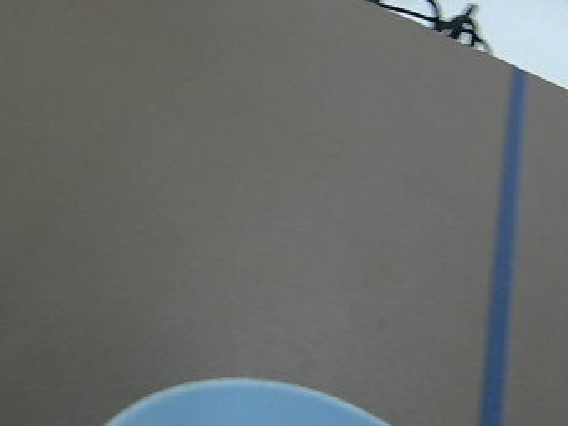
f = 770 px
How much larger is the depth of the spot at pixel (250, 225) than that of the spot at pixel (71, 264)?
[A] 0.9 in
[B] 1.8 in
B
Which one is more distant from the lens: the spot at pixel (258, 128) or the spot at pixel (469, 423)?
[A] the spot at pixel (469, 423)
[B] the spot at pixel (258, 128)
B
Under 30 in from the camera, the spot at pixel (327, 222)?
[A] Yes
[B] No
A
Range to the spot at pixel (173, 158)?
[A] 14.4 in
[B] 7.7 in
A
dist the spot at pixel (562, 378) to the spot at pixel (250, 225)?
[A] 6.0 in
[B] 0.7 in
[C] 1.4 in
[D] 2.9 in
A
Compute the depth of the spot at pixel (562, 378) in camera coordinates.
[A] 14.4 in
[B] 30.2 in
A
